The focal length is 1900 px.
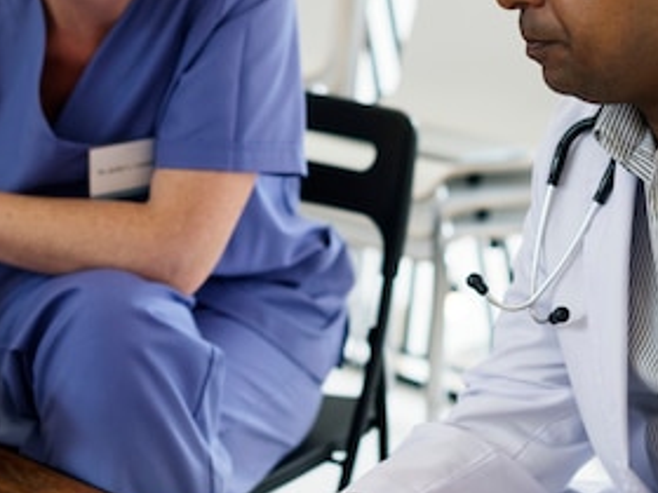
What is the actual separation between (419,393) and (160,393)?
199 centimetres

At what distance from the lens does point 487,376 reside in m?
1.77

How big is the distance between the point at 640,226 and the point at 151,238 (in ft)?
1.97

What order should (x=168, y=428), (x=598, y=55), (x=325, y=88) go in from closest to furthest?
(x=598, y=55) → (x=168, y=428) → (x=325, y=88)

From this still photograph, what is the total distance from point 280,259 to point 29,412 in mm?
360

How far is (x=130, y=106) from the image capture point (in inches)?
83.7

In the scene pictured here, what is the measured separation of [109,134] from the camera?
2.14 meters

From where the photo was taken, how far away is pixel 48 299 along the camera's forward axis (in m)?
2.01

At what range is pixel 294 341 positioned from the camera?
2250mm

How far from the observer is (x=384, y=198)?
2.34 meters

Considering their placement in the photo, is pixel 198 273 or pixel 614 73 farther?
pixel 198 273

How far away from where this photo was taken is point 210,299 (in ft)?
7.30

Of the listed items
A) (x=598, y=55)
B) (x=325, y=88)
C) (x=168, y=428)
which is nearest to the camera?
(x=598, y=55)

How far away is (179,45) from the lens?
2.14 metres

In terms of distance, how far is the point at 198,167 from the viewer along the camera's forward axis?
209 centimetres

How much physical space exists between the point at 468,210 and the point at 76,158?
1.37 m

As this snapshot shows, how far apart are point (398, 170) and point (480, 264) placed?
2157 mm

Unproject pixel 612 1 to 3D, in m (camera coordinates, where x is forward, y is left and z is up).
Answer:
(1.56, -0.23, 0.20)

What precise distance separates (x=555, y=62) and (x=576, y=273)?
212 millimetres

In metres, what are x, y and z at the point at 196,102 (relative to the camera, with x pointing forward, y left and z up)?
(2.10, 0.15, 0.16)

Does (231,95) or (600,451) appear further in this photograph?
(231,95)

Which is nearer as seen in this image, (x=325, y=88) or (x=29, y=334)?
(x=29, y=334)

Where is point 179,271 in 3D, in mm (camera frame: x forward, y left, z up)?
(2064, 162, -27)
